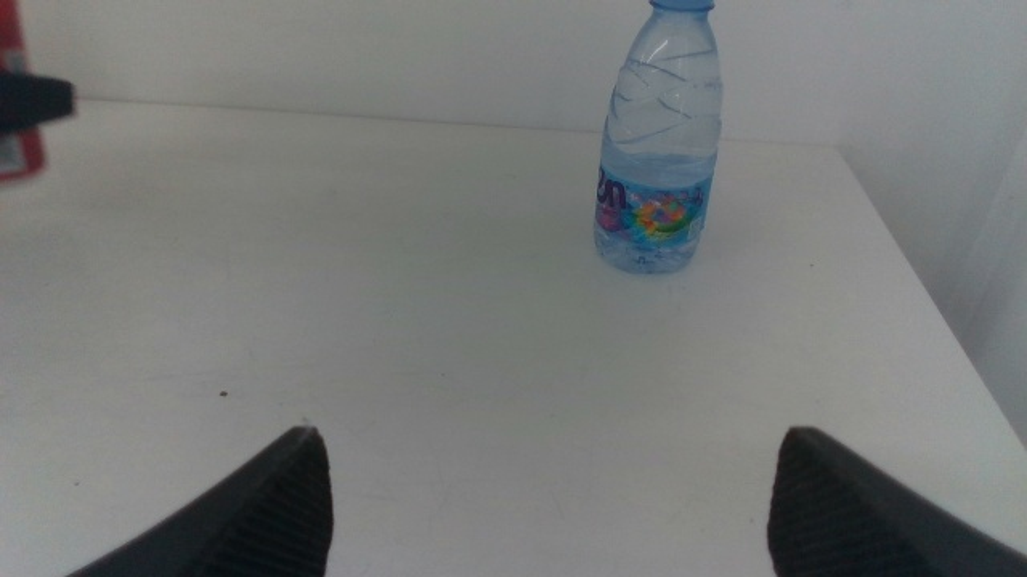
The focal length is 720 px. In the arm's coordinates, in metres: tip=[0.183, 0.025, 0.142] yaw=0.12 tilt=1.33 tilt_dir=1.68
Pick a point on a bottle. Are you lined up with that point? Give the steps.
Bottle: at (661, 133)
Where the gripper would land if it went straight down: below the picture
Error right in the picture ≈ 0.075 m
Error up in the picture ≈ 0.287 m
Picture right, in the arm's axes = (cos(yaw), sin(yaw)) = (cos(0.12), sin(0.12)) = (0.993, 0.120)
Picture up, in the arm's axes = (-sin(yaw), cos(yaw)) = (-0.120, 0.993)
Move = error right × picture right + error up × picture up = 0.075 × (0.993, 0.120) + 0.287 × (-0.120, 0.993) = (0.040, 0.294) m
Target = tip + move = (0.183, 0.025) + (0.040, 0.294) = (0.223, 0.319) m
Length of the move = √(0.040² + 0.294²) = 0.297 m
Lined up (within 0.02 m)? 0.297 ≥ 0.02, so no
